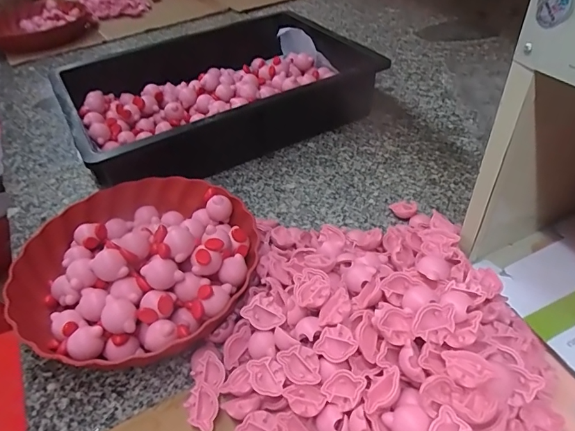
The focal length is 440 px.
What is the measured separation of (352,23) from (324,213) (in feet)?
2.01

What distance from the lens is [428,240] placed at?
0.43m

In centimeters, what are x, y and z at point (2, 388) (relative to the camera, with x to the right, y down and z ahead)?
(-42.3, 25.7, 64.6)

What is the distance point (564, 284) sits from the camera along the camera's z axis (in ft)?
1.34

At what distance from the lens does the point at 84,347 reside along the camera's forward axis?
1.205 feet

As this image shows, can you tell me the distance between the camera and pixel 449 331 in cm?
32.3

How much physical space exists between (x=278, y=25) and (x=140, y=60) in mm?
259

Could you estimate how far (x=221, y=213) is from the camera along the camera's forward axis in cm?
48.4

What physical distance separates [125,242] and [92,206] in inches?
5.09

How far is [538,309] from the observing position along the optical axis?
0.39m

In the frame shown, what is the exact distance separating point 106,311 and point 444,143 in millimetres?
494

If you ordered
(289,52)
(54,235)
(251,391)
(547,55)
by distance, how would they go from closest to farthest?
(547,55), (251,391), (54,235), (289,52)

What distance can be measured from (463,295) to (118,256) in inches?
11.69

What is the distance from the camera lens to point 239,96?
656mm

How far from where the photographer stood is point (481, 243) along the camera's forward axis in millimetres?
426

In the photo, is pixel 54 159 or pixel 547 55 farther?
pixel 54 159

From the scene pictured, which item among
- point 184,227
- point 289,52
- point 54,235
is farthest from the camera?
point 289,52

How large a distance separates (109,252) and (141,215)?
128mm

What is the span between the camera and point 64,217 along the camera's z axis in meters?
0.49

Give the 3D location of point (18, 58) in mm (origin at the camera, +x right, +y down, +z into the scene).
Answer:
(-533, -312, 864)

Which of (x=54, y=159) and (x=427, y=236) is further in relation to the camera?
(x=54, y=159)

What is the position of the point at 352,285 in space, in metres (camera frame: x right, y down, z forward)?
(0.057, 0.062, 0.382)

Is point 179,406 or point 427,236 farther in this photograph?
point 427,236
